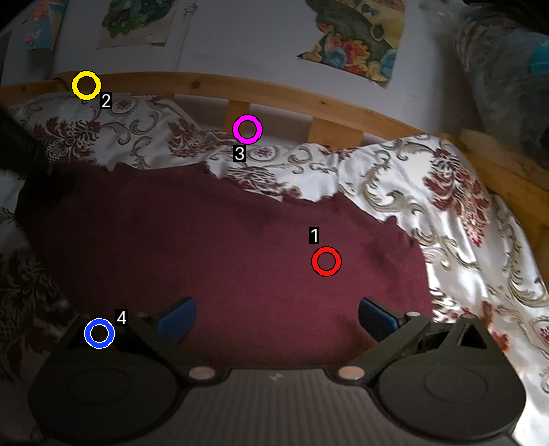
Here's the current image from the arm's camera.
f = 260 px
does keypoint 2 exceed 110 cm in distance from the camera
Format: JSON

{"value": false}

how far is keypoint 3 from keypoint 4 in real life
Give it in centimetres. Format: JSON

{"value_cm": 55.1}

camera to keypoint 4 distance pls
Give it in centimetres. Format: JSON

{"value_cm": 6.7}

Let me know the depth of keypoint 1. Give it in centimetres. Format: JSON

{"value_cm": 25.0}

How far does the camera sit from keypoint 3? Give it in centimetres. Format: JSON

{"value_cm": 54.3}

